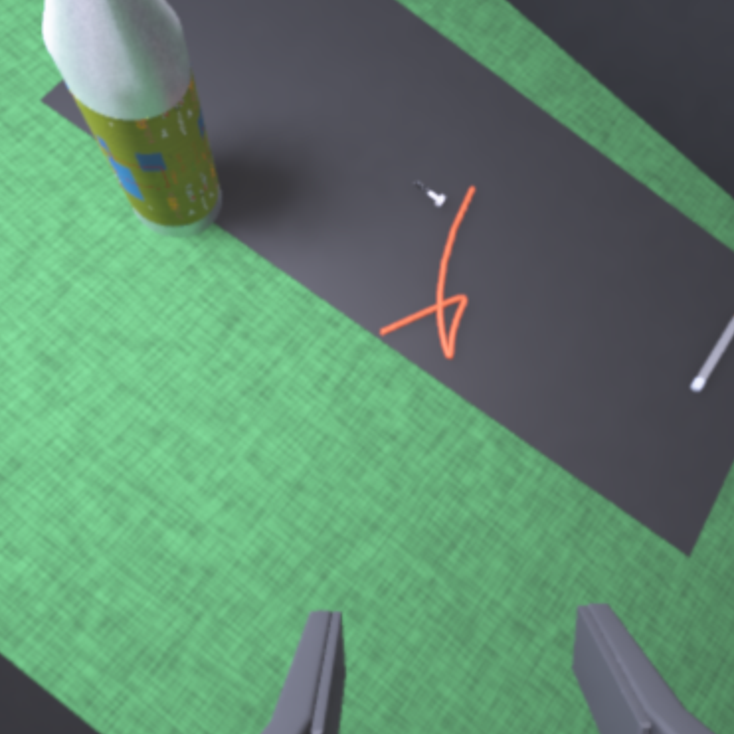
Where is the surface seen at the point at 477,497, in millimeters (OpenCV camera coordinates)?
(88, 103, 397)

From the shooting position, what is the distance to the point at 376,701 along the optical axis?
0.346 m

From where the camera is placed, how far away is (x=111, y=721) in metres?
0.326

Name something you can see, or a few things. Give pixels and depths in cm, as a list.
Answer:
- pencil (717, 353): 45.1 cm
- bottle (123, 58): 28.1 cm

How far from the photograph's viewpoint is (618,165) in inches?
19.79

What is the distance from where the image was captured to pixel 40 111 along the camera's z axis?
1.448ft

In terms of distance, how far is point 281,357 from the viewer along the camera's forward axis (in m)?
0.409

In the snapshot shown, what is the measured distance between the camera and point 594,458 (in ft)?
1.369

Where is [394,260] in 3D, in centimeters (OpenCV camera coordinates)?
(2.5, -8.6, 44.4)

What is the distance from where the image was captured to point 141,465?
1.227 feet

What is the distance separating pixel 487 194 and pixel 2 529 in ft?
1.480

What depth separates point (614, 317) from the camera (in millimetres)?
457
